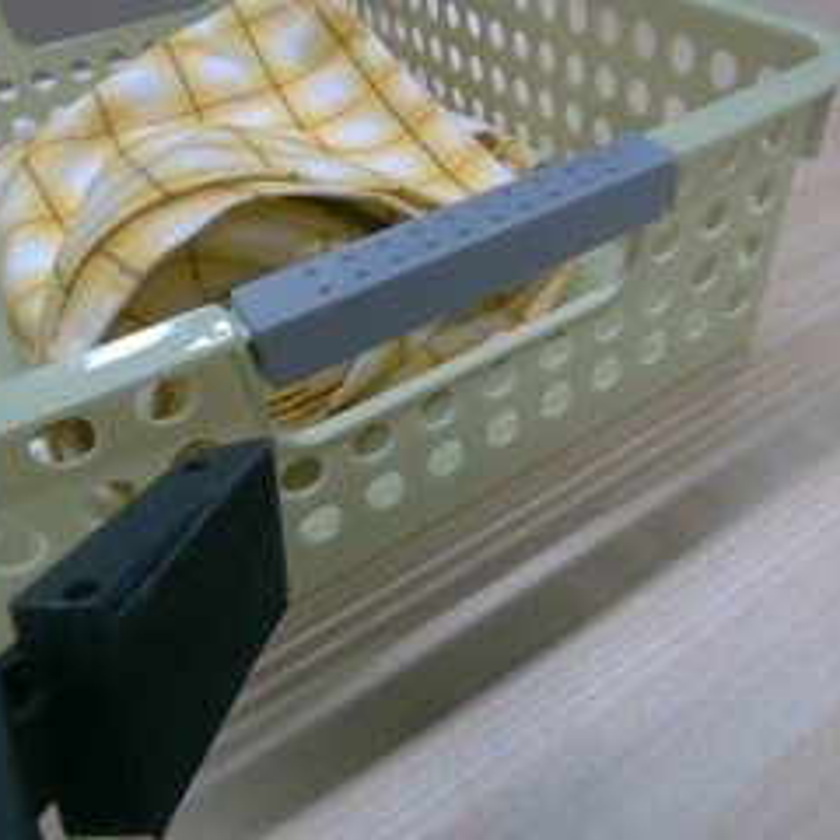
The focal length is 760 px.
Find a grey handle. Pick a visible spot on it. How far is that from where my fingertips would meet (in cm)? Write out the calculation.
Where the fingertips would meet: at (589, 470), depth ≈ 11.4 cm
Grey handle: at (320, 309), depth ≈ 10.8 cm
Forward = object depth − fingertip depth = 10.8 − 11.4 = -0.6 cm
Right of the fingertips ≈ -3.9 cm
Down from the fingertips ≈ -2.3 cm
Distance = √(forward² + right² + down²) = √((-0.6)² + (-3.9)² + (-2.3)²) = 4.6 cm
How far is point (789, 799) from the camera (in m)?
0.13
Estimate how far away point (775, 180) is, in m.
0.18
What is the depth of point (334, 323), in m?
0.11
